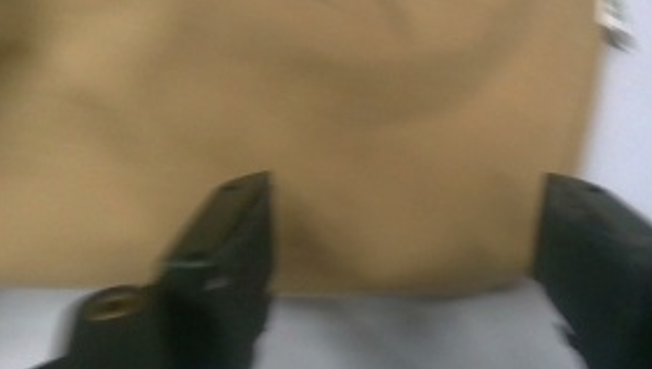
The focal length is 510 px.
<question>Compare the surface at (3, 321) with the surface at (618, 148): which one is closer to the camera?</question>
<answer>The surface at (3, 321).</answer>
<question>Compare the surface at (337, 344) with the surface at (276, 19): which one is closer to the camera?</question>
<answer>The surface at (337, 344).</answer>
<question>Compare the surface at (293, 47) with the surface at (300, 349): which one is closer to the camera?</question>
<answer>The surface at (300, 349).</answer>
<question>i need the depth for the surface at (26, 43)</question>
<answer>141 millimetres.</answer>
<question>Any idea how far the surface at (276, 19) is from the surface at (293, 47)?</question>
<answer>13 millimetres.</answer>
